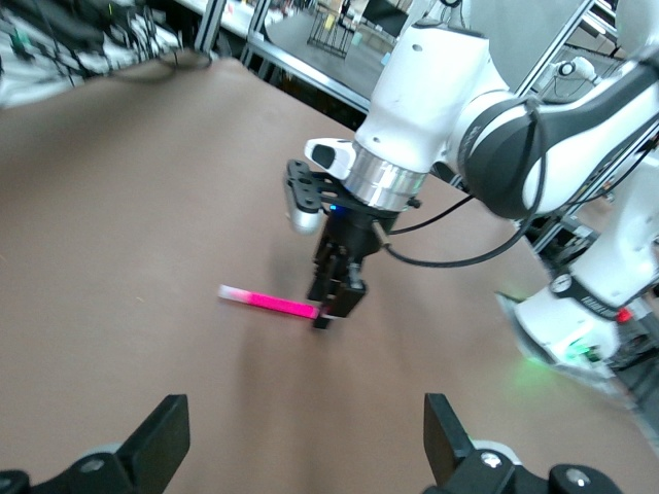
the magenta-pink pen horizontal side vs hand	Left.
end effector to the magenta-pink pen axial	351 millimetres.
